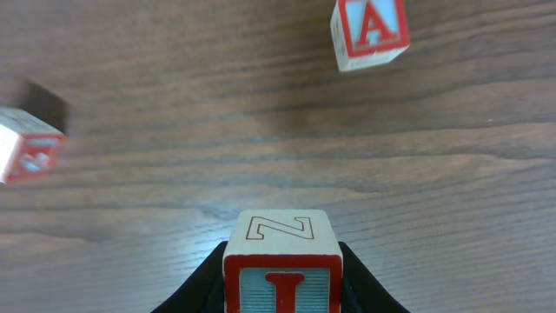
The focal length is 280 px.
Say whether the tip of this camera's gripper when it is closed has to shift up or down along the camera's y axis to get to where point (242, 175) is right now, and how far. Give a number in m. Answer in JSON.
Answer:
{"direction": "up", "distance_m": 0.022}

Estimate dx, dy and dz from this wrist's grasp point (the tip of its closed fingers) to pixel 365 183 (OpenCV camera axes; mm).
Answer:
(52, -17, 73)

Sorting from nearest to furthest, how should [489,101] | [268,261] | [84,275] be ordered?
[268,261] < [489,101] < [84,275]

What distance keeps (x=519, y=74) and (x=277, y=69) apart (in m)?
0.136

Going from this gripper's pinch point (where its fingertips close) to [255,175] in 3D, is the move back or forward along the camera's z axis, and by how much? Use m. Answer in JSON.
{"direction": "forward", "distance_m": 0.076}

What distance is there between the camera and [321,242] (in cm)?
7.6

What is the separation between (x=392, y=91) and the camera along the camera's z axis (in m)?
0.162

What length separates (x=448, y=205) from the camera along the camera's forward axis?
16.7cm

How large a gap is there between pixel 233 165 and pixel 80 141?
0.323 ft

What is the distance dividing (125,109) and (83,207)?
0.069 m

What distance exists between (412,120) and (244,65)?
10.3 centimetres

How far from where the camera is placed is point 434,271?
171 mm

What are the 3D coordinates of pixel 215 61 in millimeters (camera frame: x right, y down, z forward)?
(-39, -56, 166)

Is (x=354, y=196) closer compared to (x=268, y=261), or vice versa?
(x=268, y=261)

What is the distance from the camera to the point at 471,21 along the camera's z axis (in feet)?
0.511

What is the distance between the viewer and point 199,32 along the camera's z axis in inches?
6.51

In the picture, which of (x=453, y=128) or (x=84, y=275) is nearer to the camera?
(x=453, y=128)

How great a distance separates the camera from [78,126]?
0.175 meters

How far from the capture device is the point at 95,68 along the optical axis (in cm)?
17.1

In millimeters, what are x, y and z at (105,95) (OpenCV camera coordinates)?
(-108, -38, 172)

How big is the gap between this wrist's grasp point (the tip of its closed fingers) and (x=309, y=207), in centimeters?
7.9

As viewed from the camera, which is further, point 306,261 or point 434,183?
point 434,183

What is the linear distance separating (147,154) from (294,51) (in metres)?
0.109

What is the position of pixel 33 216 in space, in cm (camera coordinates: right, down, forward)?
(-16.2, 4.0, 18.3)

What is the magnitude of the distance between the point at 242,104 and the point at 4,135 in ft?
0.410

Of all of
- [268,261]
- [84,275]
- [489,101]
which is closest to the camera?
[268,261]

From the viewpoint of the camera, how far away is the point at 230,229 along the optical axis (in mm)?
176
